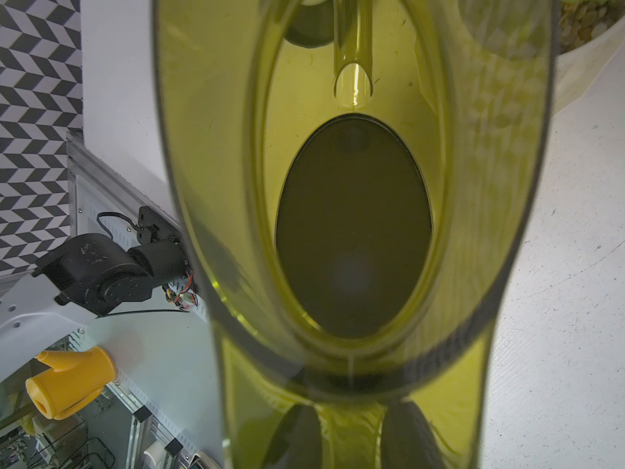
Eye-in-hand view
(1) Distance from camera: which is greater, point 152,351 or point 28,99?
Solution: Point 152,351
(2) In this picture, how far from the camera is point 199,354 (centimeters)?
Solution: 50.3 centimetres
(3) Do you think point 174,285 or point 545,177 is closer to the camera?
Solution: Point 545,177
(4) Distance from camera: which is greater, point 117,99 or point 301,392?
Solution: Point 117,99
(5) What is the distance between point 545,177 and point 174,285, measured point to point (centimeters)?
Solution: 51.7 centimetres
